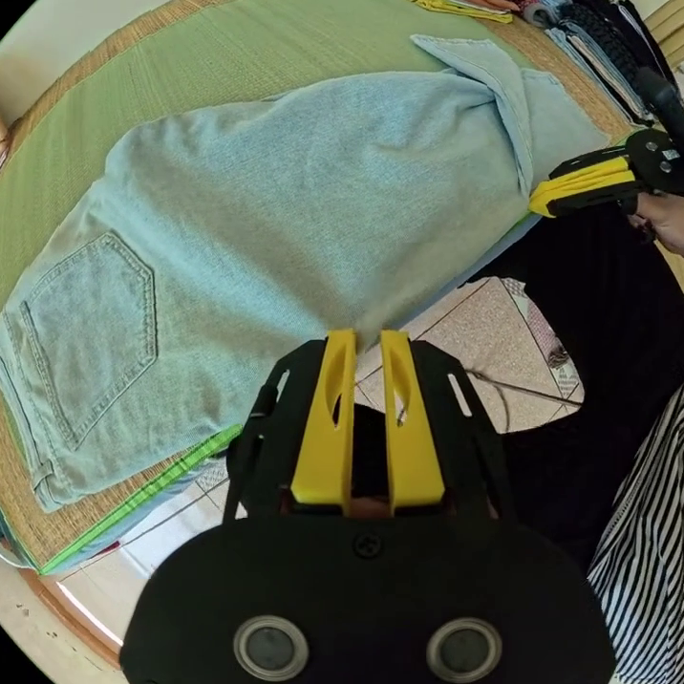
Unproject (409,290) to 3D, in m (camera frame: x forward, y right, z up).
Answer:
(0.293, 0.075, 0.058)

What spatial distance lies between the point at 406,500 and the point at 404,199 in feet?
1.007

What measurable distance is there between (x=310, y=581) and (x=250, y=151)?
351 millimetres

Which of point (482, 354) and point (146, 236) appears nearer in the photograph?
point (146, 236)

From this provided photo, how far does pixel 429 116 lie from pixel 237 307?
34.8 cm

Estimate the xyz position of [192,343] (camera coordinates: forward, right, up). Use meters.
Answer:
(0.271, -0.163, -0.002)

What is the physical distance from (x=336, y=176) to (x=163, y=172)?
202mm

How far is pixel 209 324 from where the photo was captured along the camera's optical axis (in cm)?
27.4

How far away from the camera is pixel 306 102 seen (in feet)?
0.822

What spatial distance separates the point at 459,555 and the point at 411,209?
0.318 meters

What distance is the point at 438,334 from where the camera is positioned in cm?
101.8

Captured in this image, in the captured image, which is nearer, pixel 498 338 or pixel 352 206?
pixel 352 206

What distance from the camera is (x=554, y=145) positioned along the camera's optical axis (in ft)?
0.984

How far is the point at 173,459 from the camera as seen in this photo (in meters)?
0.276

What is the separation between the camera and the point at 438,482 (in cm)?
6.2

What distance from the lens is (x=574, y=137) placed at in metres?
0.304

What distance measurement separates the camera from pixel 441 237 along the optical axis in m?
0.292

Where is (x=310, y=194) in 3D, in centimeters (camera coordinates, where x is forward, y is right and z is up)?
(27.0, -3.7, 16.1)

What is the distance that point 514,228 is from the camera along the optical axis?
29.5cm

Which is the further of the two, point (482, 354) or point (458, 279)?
point (482, 354)

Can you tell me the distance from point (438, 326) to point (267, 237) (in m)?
0.876
